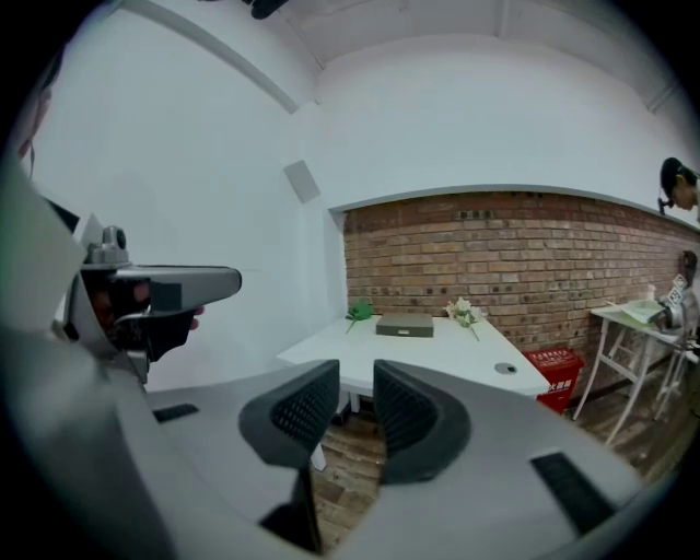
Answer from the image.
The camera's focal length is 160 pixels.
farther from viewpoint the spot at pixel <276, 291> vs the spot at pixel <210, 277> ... The spot at pixel <276, 291>.
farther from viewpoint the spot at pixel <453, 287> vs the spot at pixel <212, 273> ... The spot at pixel <453, 287>.
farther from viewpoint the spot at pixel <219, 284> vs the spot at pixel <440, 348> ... The spot at pixel <440, 348>.
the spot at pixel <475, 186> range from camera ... 0.650 metres.
